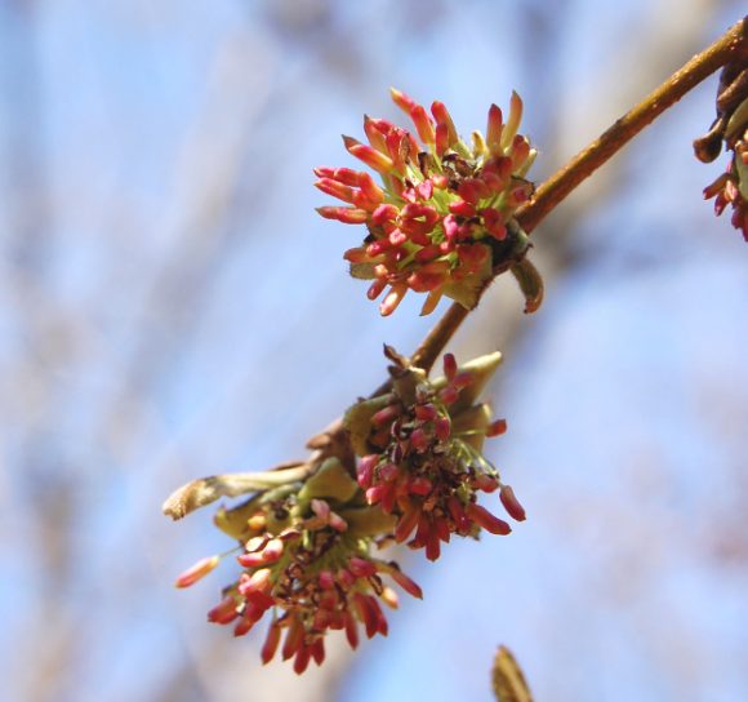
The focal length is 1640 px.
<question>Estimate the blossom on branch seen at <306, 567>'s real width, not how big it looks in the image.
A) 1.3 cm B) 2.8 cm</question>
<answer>A</answer>
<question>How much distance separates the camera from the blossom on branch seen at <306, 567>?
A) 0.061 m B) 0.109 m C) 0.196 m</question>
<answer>B</answer>
